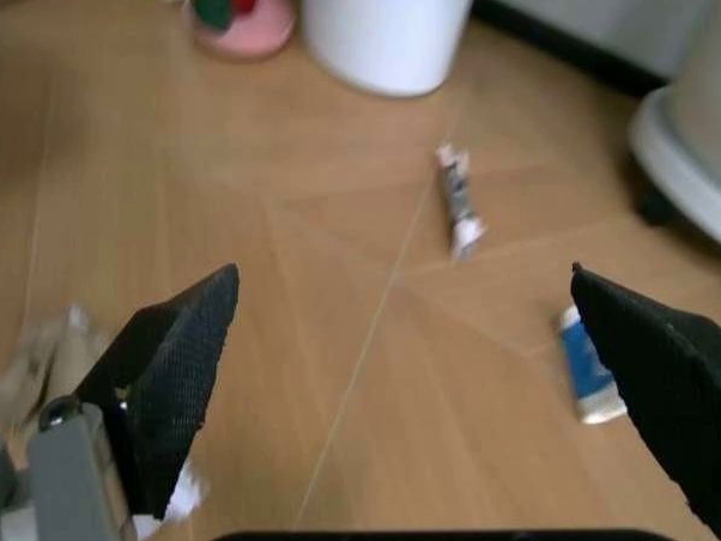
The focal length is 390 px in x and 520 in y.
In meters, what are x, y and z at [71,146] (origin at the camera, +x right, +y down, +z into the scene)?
(-0.433, -0.139, 0.575)

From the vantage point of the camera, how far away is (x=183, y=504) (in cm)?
35.8

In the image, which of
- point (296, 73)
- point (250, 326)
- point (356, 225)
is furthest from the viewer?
point (296, 73)

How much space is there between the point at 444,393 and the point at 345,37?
52.0cm

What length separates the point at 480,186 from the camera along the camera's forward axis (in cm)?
71.8

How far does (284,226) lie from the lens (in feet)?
1.88

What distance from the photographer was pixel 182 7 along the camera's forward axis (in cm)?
85.5

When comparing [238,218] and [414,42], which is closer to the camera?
[238,218]

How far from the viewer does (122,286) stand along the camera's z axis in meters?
0.47

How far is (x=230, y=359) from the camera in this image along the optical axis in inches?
17.68

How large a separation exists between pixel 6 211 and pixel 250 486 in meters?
0.42

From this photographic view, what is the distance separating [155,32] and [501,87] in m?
0.78

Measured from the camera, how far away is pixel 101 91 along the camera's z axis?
657 mm

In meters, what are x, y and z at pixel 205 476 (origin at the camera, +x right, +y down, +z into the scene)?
(-0.153, 0.153, 0.379)

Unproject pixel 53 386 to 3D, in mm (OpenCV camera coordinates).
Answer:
(-303, 85, 378)

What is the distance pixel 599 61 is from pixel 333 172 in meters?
0.83

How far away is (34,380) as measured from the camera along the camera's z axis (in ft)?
1.27

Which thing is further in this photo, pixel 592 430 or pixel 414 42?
pixel 414 42

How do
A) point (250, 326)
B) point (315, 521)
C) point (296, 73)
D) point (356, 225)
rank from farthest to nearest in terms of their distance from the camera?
point (296, 73) > point (356, 225) > point (250, 326) > point (315, 521)

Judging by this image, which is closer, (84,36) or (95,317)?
(95,317)

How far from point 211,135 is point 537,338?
0.57 m

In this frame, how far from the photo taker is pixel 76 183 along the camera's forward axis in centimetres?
54.1

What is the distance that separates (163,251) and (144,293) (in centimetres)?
5.5
